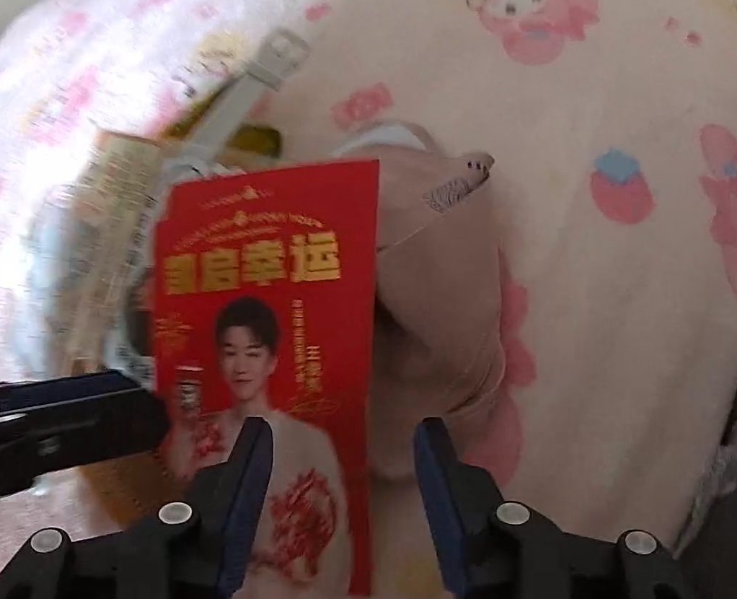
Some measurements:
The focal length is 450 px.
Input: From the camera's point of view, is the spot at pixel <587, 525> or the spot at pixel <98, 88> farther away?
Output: The spot at pixel <98, 88>, I'd say.
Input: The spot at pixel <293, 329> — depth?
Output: Roughly 13.6 cm from the viewpoint.
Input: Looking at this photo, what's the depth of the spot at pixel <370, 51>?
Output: It's 21.1 cm away.
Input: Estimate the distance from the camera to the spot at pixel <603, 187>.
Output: It's about 15.6 cm away.
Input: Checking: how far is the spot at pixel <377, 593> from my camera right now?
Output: The depth is 12.6 cm.
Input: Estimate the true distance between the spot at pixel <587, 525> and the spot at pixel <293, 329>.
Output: It's about 11.5 cm.
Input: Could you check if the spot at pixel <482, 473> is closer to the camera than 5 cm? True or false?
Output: false
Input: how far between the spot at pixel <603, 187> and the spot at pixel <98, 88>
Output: Straight line: 33.4 cm.
